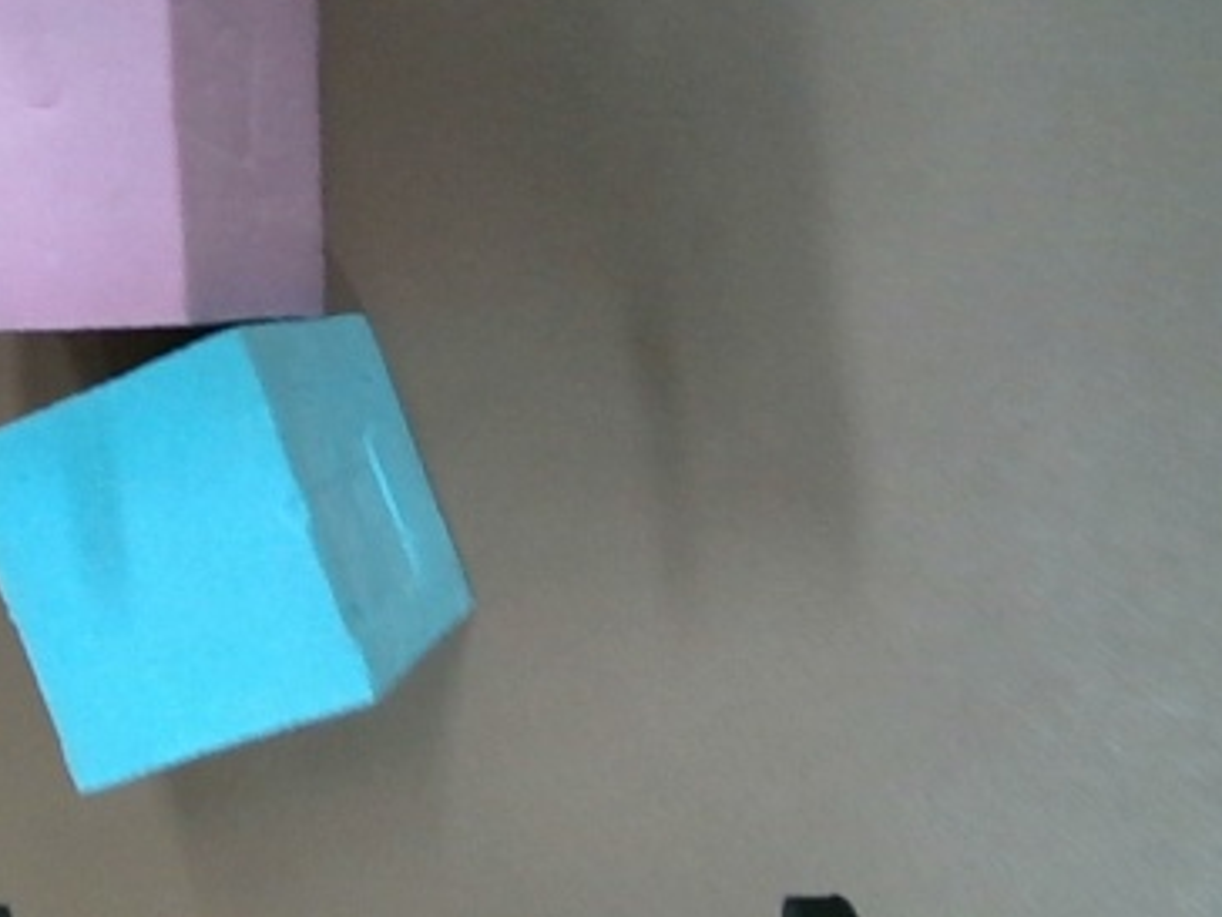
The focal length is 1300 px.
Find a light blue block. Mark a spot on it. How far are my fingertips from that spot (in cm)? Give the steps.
Where the fingertips would meet: at (402, 915), depth ≈ 16.4 cm
Light blue block: at (223, 555), depth ≈ 19.9 cm
Ahead = object depth − fingertip depth = 19.9 − 16.4 = 3.5 cm
Right of the fingertips ≈ -3.0 cm
Down from the fingertips ≈ -4.2 cm
Straight-line distance = √(ahead² + right² + down²) = √(3.5² + (-3.0)² + (-4.2)²) = 6.2 cm
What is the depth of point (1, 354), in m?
0.273
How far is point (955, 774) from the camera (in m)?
0.235
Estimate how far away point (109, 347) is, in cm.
26.6
